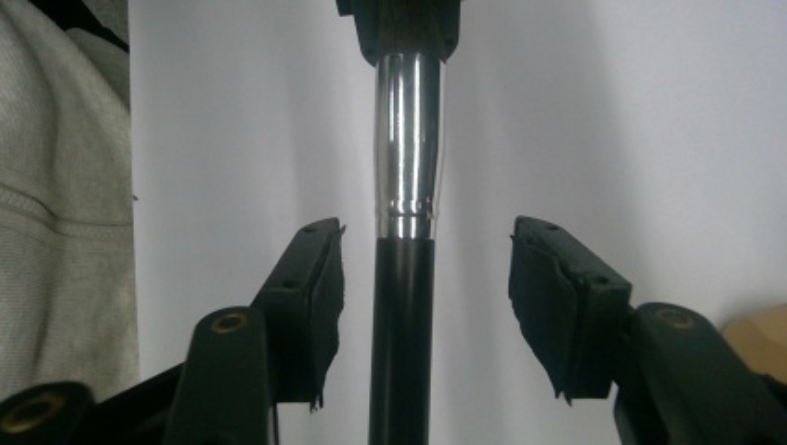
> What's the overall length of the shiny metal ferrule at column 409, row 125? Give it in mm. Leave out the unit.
48
